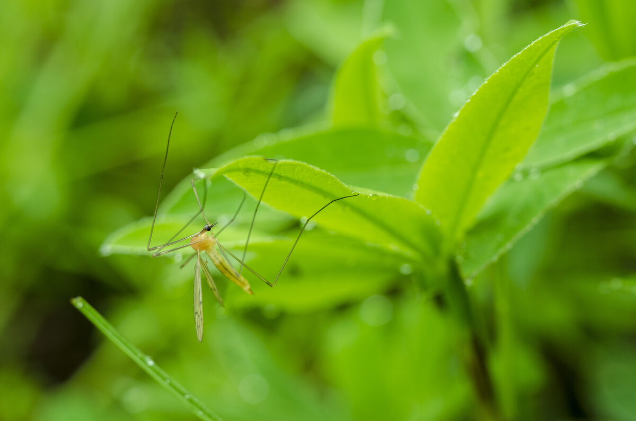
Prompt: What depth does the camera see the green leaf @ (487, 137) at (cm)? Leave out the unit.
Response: 9.8

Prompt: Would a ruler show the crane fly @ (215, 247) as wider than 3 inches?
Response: no

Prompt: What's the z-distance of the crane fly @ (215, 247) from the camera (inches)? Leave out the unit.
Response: 5.6

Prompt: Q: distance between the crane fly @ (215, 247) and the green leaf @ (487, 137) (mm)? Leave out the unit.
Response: 66

